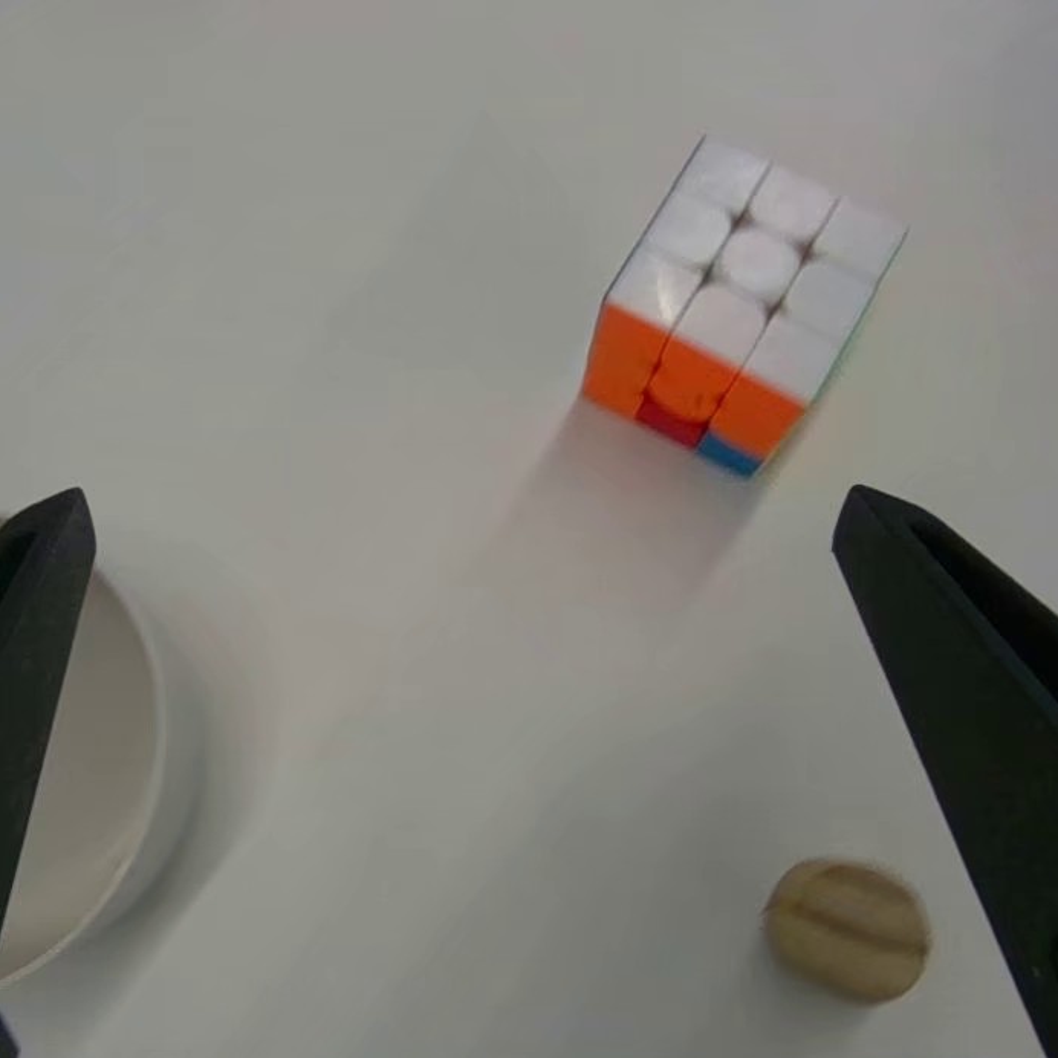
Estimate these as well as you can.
Can you estimate how wide the cube at x=745, y=285 actually is?
Options: 6 centimetres | 3 centimetres | 24 centimetres | 12 centimetres
6 centimetres
